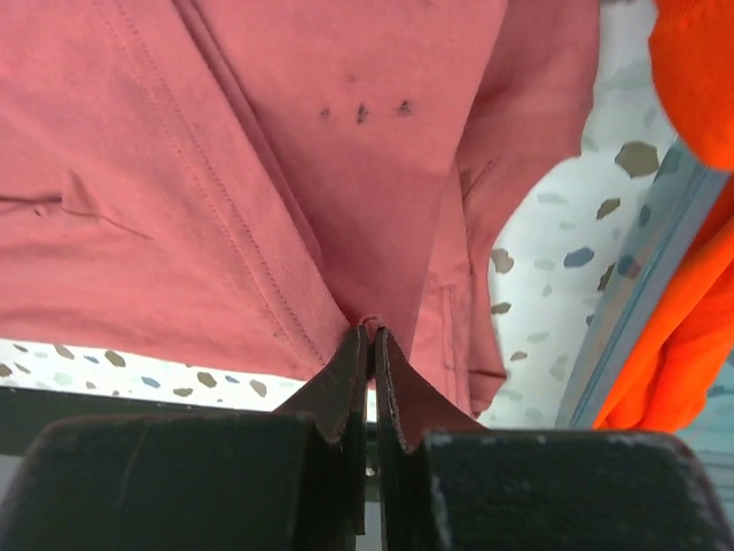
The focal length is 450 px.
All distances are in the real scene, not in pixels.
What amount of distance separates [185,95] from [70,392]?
0.321 meters

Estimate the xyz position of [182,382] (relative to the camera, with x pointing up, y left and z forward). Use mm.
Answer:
(-78, 151, 351)

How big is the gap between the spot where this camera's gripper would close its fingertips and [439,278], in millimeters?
103

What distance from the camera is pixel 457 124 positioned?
6.92 inches

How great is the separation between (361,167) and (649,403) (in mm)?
210

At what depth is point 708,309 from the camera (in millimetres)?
195

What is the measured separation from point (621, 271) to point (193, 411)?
333mm

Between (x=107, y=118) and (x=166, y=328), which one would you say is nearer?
(x=107, y=118)

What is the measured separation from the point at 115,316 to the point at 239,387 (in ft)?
0.340

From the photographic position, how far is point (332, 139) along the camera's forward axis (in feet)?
0.599

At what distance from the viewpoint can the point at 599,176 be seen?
21.1cm

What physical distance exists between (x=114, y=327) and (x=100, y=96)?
0.168 m

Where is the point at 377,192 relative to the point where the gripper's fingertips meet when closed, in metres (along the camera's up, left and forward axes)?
(0.055, -0.002, 0.036)

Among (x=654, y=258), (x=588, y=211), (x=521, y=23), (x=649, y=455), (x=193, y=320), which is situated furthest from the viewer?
(x=193, y=320)

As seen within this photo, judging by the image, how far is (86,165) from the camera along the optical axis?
0.197m

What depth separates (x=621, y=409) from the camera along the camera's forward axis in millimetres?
252

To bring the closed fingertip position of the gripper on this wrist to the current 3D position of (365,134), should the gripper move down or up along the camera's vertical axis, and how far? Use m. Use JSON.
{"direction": "up", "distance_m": 0.077}

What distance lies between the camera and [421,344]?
271mm

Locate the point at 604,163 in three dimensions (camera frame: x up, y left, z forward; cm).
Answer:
(5.5, -10.6, 20.7)

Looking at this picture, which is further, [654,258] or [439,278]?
[439,278]

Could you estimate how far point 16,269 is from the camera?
10.59 inches

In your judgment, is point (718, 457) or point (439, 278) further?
point (718, 457)

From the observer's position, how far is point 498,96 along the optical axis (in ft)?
0.607

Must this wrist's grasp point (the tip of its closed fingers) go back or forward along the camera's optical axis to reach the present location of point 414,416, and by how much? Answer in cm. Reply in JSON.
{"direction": "back", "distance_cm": 7.3}

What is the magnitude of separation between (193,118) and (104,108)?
0.043 metres

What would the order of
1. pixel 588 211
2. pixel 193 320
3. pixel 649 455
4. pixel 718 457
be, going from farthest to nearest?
1. pixel 718 457
2. pixel 193 320
3. pixel 588 211
4. pixel 649 455

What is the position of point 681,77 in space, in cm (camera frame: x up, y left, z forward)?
(5.5, -8.2, 12.0)
